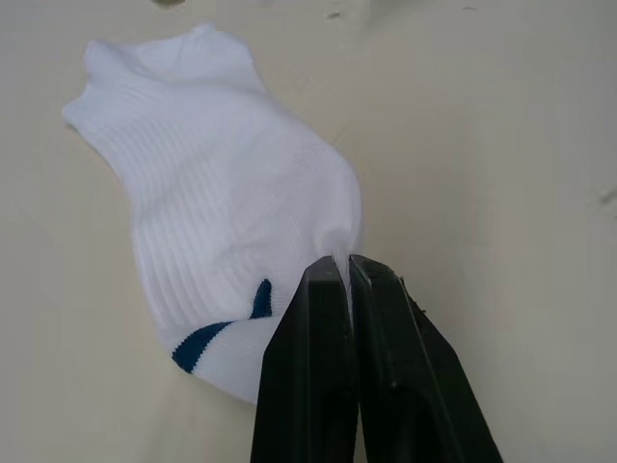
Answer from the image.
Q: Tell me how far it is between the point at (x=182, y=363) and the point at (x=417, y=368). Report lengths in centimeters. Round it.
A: Estimated: 7 cm.
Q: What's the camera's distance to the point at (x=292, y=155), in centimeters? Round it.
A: I'd say 13 cm.
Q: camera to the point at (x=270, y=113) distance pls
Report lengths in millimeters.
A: I'd say 156 mm.
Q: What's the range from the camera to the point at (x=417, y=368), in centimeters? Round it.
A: The camera is 6 cm from the point at (x=417, y=368).
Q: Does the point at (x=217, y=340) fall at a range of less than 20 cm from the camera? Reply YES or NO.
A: YES
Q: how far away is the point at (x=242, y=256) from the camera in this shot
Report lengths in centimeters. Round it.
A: Roughly 12 cm.
